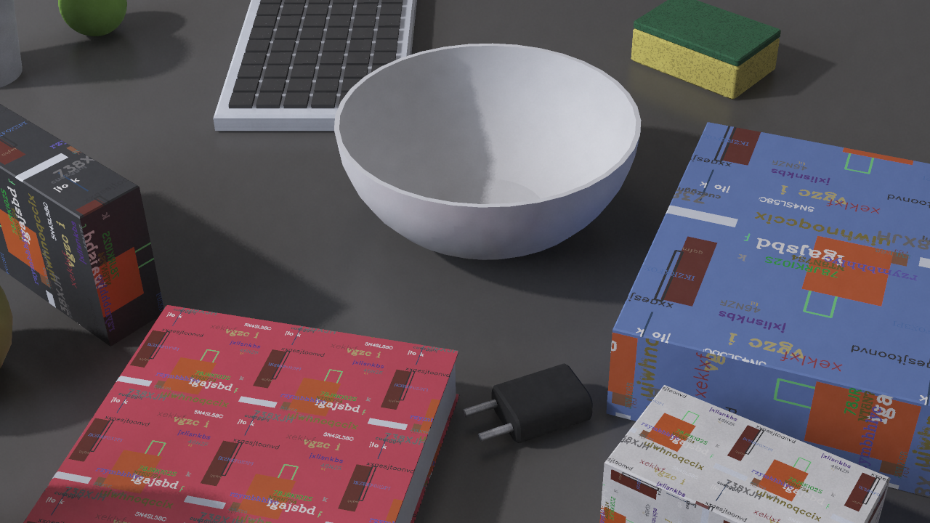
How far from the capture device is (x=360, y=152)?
811 millimetres

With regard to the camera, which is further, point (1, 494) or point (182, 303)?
point (182, 303)

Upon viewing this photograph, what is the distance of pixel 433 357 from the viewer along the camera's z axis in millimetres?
676

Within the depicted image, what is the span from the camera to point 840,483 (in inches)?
22.71

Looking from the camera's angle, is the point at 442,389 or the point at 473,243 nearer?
the point at 442,389

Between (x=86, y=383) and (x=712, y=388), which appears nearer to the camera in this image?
(x=712, y=388)

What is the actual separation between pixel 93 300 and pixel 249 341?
0.10 meters

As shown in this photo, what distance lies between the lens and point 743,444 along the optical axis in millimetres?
596

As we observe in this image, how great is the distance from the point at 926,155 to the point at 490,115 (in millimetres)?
292

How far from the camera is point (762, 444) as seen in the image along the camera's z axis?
59.6cm

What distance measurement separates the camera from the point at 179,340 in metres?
0.69

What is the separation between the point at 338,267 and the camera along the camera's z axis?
0.79 metres

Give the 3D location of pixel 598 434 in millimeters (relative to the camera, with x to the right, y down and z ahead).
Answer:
(69, 89, 676)

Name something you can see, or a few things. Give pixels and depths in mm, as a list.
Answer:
- plug (537, 404): 666 mm
- bowl (487, 147): 863 mm

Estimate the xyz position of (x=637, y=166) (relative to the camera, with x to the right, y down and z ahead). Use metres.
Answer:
(0.114, -0.063, 0.868)

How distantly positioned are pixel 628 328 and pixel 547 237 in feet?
0.36

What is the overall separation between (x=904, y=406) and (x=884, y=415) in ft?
0.04

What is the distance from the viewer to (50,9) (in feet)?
3.46
